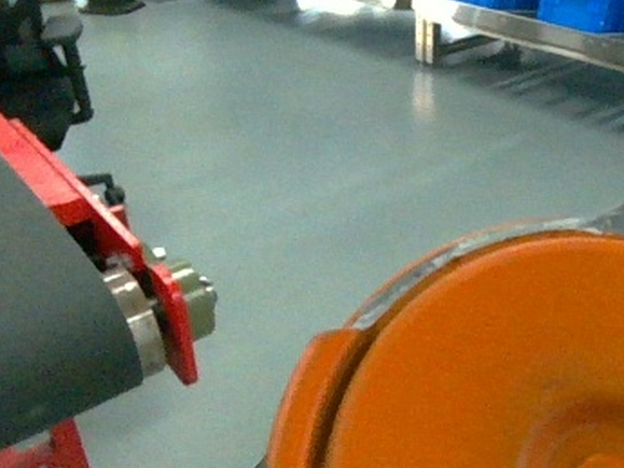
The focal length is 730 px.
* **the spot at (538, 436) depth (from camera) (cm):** 7.6
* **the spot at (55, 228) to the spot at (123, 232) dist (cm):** 5.6
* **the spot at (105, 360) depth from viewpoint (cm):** 51.7
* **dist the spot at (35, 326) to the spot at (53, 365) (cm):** 2.9
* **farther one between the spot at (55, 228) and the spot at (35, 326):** spot at (55, 228)
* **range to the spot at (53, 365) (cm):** 50.0
